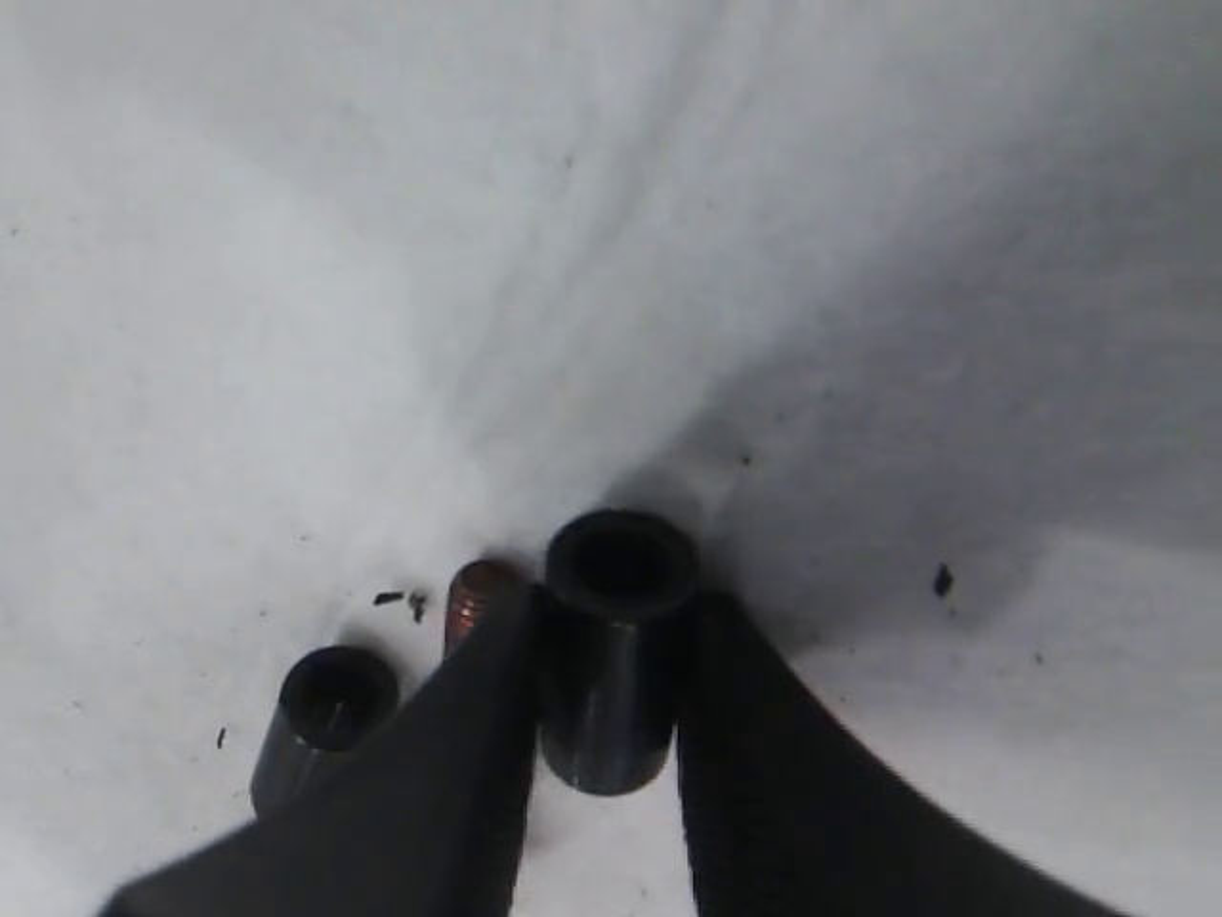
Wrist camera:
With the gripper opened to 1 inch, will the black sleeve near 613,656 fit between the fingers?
yes
